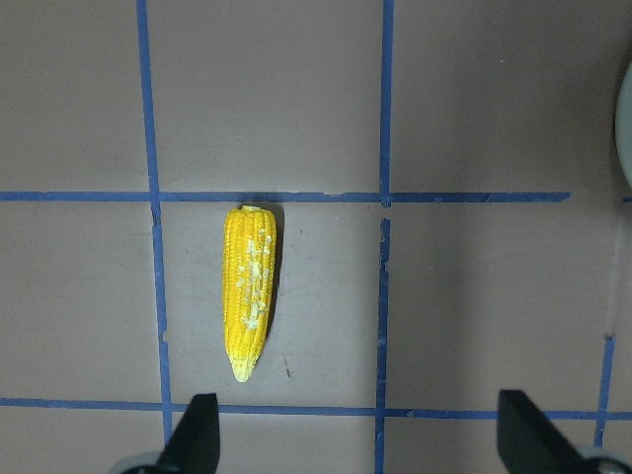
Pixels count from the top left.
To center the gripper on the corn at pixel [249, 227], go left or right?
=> Relative to the gripper, the corn at pixel [249, 227] is on the left.
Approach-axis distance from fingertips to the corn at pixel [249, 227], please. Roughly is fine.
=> Measured along the approach axis, the fingertips are short of the corn at pixel [249, 227] by 28 centimeters.
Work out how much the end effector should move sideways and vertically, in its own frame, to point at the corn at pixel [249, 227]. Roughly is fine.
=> The sideways and vertical offset from the gripper's axis to the corn at pixel [249, 227] is 8 centimeters left and 4 centimeters up.
